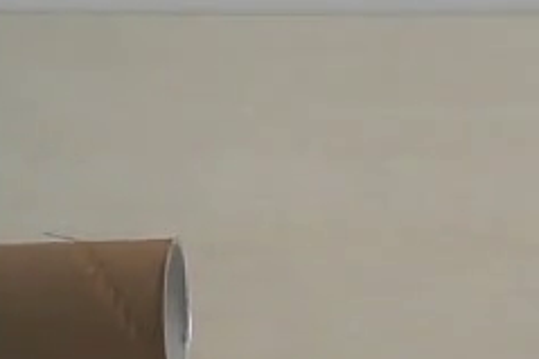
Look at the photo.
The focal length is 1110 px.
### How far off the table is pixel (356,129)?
0.0 cm

